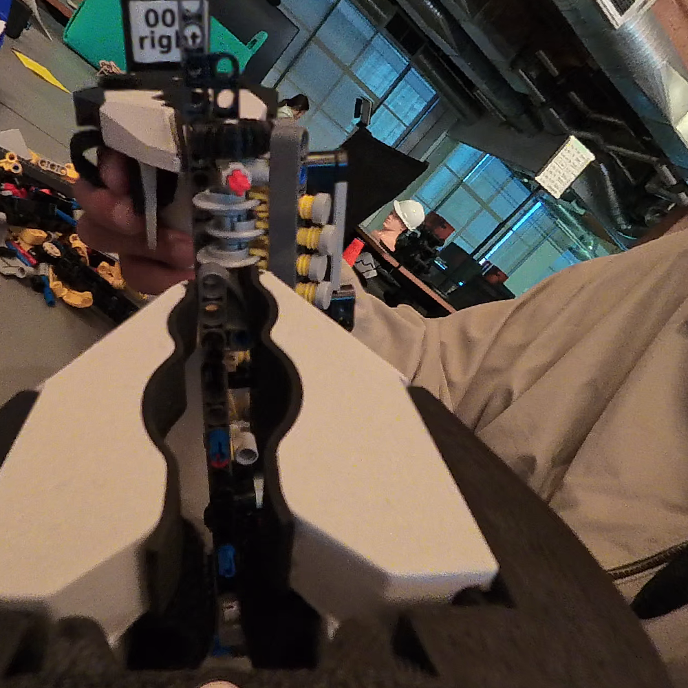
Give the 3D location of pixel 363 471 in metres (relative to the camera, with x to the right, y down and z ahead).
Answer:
(0.002, 0.018, 0.082)

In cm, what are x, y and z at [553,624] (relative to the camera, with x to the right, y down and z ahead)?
(2.2, 3.1, 6.8)

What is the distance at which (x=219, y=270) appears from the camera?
0.133 m

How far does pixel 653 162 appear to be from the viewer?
5.442m

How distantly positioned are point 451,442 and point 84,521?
55mm

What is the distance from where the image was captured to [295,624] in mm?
131

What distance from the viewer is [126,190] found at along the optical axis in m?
0.235

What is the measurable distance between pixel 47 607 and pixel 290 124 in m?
0.116

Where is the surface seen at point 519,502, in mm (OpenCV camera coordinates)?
(22, 22, 82)

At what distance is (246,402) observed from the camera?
0.488 ft

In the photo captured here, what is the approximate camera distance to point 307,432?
0.287ft

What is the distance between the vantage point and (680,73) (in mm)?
4271

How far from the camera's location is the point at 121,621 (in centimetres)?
6.7

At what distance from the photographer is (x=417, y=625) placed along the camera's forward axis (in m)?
0.065
